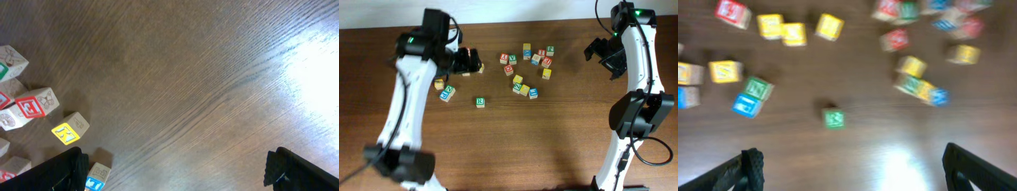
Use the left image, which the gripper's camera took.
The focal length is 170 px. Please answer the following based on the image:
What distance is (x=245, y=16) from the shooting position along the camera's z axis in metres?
0.19

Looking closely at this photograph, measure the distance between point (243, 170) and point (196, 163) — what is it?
83mm

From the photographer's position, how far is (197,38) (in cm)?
20.5

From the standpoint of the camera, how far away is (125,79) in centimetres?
23.1

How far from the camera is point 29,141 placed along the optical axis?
289 mm

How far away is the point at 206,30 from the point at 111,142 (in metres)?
0.22

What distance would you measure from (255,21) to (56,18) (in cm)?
23.3

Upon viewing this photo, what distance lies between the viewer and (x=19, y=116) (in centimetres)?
23.2

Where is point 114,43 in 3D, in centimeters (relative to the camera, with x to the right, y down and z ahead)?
(-6.6, -6.4, 21.1)

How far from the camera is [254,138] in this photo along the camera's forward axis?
0.26 m

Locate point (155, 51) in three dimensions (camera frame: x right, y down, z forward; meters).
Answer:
(-0.015, -0.054, 0.213)

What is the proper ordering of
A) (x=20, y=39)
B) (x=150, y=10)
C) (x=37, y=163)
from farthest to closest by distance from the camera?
(x=37, y=163), (x=20, y=39), (x=150, y=10)

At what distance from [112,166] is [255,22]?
308 mm

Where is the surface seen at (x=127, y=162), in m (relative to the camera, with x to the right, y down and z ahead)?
(-0.070, 0.118, 0.299)

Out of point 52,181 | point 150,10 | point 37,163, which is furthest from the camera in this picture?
point 37,163

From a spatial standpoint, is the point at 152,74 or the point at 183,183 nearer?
the point at 152,74

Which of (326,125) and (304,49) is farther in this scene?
(326,125)

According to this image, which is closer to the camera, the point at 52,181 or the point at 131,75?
the point at 52,181

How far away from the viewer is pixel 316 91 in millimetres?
226

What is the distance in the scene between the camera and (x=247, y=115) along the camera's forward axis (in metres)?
0.25

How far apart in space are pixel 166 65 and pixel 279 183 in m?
0.17

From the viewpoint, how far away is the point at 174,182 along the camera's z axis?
0.32 m

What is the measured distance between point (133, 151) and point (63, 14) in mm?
218
